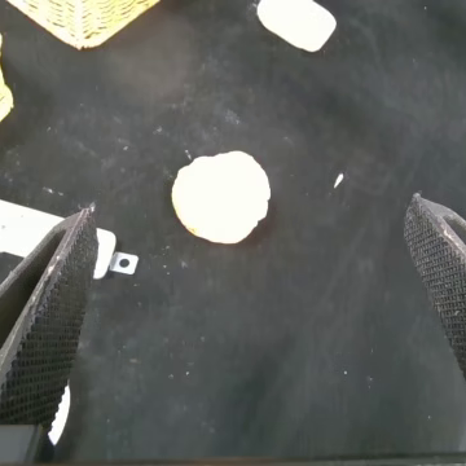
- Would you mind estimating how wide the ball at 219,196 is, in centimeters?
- 7.9 cm
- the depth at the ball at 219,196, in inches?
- 13.1 in
